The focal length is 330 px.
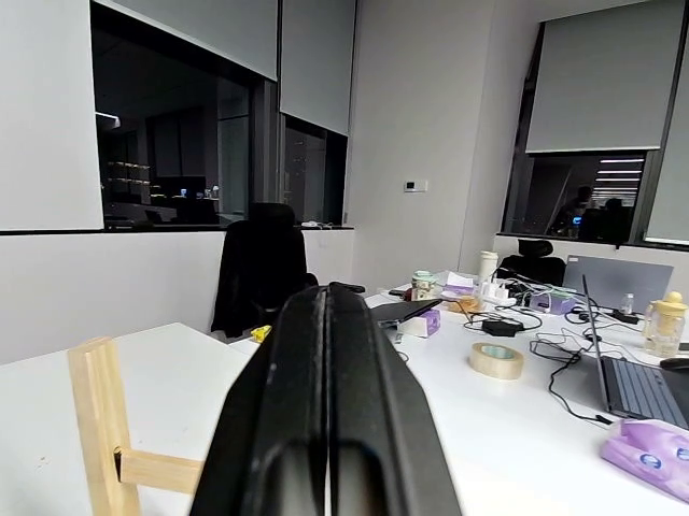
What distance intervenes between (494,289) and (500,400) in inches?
30.53

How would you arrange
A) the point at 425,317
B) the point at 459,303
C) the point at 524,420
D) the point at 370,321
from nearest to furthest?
the point at 370,321
the point at 524,420
the point at 425,317
the point at 459,303

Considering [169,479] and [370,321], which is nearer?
[370,321]

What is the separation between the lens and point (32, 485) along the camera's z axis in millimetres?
401

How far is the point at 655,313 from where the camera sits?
35.28 inches

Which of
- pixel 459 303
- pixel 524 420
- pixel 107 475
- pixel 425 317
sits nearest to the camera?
pixel 107 475

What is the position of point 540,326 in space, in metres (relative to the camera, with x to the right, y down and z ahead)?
(0.692, 0.165, 1.100)

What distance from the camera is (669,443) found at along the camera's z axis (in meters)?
0.45

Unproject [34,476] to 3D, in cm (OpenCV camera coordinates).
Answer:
(-38.8, 25.9, 41.3)

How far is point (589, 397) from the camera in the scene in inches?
26.96

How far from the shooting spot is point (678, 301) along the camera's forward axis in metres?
0.88

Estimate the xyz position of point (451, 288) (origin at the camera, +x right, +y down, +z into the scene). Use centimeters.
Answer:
(47.4, 4.7, 132.7)

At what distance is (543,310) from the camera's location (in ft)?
4.17

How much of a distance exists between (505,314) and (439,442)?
4.269 ft

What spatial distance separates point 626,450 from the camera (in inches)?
18.89

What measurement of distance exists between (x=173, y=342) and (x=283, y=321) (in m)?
0.86

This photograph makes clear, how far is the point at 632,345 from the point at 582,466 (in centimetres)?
71.2

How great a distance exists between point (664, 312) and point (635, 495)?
0.68 metres

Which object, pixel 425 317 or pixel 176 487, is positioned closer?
pixel 176 487

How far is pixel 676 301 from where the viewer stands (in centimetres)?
88.0

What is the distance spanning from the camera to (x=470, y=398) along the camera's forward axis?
65.9 centimetres

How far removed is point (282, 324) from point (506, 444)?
600 mm
